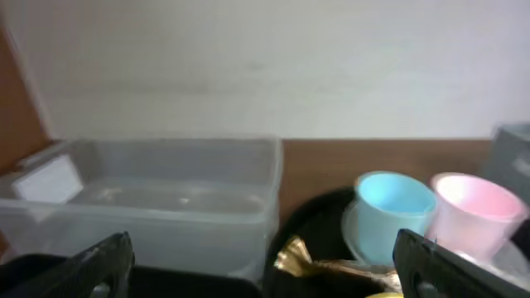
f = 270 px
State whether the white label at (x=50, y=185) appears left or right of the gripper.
Left.
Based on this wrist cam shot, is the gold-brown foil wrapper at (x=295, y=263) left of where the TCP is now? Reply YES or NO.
NO.
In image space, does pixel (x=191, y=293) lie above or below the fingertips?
Below.
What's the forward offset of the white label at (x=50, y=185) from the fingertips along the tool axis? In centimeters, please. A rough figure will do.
About 24 cm.
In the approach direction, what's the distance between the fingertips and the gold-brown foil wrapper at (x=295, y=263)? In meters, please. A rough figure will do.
About 0.14 m.
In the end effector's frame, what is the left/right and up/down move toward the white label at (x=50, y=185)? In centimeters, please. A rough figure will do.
30 cm left, then 14 cm down.
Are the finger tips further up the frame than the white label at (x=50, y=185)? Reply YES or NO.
NO.
